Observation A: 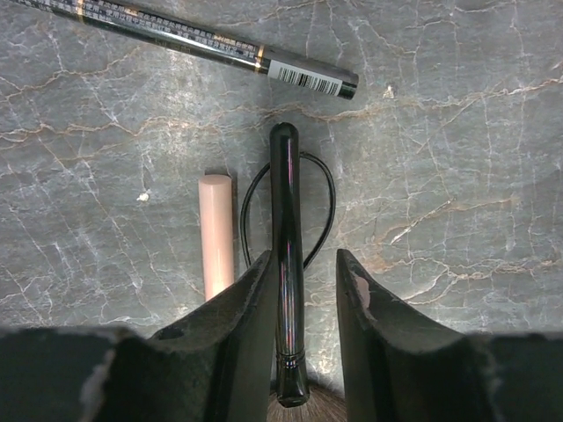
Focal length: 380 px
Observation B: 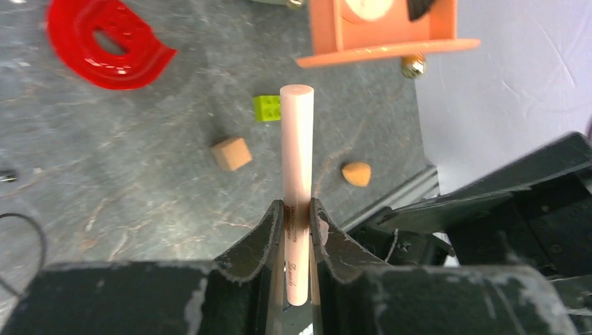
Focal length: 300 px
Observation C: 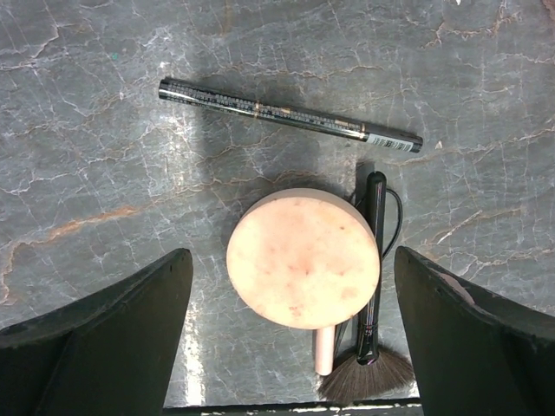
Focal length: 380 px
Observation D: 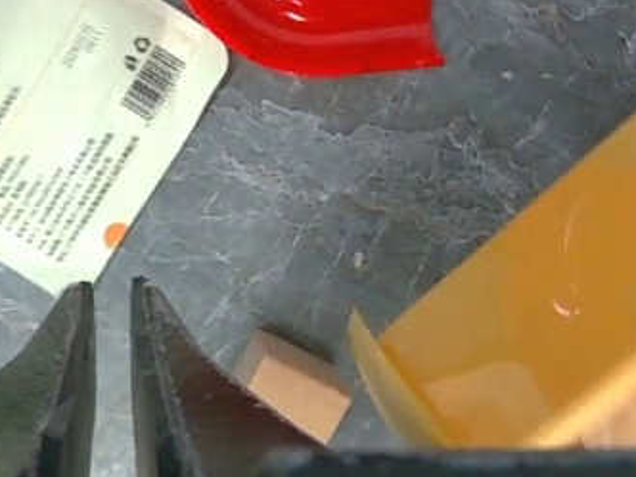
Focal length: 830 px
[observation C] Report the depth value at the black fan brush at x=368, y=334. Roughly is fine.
It's about 0.25 metres away.

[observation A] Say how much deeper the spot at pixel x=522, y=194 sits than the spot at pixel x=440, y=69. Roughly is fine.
The spot at pixel x=522, y=194 sits 0.02 metres further back.

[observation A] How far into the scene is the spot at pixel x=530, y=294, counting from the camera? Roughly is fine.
Around 0.19 metres.

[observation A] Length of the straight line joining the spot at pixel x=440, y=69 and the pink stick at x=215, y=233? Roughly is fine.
I'd say 0.11 metres.

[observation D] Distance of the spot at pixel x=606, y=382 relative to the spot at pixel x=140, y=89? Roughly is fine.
Best guess: 0.18 metres.

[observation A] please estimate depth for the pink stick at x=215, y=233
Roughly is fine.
0.16 metres or so.

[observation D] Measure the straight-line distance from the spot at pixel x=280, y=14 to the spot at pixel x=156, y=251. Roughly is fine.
About 0.09 metres, straight-line.

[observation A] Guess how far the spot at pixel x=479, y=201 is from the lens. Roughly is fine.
Close to 0.16 metres.

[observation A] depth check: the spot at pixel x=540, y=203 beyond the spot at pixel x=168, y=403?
yes

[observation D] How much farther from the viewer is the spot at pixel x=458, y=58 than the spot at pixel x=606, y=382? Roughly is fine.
Around 0.16 metres deeper.

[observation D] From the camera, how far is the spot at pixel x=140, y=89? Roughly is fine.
Its depth is about 0.26 metres.

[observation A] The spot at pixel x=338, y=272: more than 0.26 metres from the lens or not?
no

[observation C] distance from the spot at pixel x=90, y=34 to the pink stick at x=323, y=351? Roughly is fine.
Close to 0.23 metres.

